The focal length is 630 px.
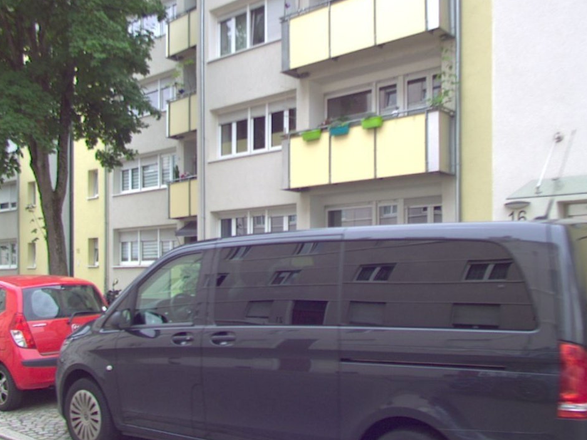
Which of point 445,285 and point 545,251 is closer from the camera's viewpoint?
point 545,251

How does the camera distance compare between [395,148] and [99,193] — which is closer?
[395,148]

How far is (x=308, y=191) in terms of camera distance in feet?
50.2

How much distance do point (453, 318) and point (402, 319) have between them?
0.28m

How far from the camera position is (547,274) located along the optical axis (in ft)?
10.6

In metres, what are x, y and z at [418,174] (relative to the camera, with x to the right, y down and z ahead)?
(2.65, -0.92, 13.58)

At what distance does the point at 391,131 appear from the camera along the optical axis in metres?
13.1

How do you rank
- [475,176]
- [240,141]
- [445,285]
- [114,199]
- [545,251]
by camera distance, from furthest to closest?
[114,199] → [240,141] → [475,176] → [445,285] → [545,251]

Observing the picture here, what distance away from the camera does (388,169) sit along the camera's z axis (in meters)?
13.1

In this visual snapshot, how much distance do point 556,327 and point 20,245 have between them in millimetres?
29276

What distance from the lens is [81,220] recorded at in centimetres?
2565

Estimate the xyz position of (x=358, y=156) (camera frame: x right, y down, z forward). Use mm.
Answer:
(1383, -1316, 13601)

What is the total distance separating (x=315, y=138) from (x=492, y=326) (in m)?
11.1

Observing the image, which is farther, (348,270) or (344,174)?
(344,174)

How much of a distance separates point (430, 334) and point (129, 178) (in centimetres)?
2212

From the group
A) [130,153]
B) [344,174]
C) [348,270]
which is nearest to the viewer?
[348,270]

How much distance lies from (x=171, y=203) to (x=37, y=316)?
14461mm

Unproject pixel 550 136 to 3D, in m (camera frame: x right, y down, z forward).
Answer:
(3.17, -1.00, 8.04)

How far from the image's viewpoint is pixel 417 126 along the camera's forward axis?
504 inches

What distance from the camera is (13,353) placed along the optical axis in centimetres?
681

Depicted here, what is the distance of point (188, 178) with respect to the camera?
68.4ft

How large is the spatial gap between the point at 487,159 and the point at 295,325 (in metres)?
9.61

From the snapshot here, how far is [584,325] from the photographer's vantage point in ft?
10.3
